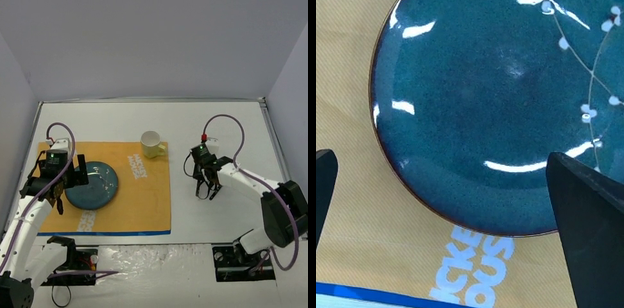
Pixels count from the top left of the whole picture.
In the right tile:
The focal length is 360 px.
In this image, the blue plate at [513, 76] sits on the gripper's right.
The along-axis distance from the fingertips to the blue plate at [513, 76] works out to 4.5 in.
